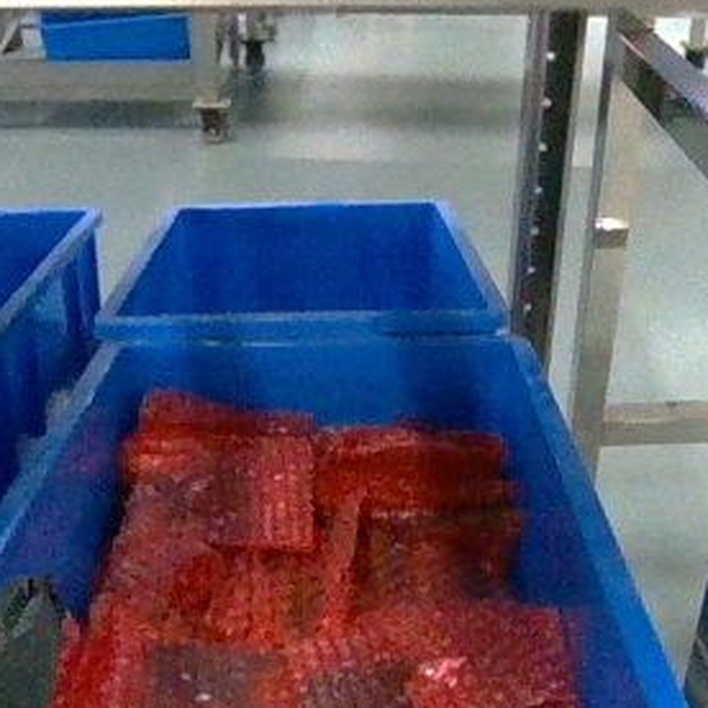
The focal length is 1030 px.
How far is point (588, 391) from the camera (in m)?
1.129
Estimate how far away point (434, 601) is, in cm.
67.2
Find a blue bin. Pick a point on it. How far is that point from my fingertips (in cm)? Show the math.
Where the fingertips would meet: at (467, 602), depth ≈ 10.1 cm
Blue bin: at (250, 260), depth ≈ 128.7 cm
Forward = object depth − fingertip depth = 128.7 − 10.1 = 118.6 cm
Right of the fingertips ≈ -16.7 cm
Down from the fingertips ≈ -16.0 cm
Total distance = √(forward² + right² + down²) = √(118.6² + (-16.7)² + (-16.0)²) = 120.8 cm
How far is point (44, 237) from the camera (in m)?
1.253
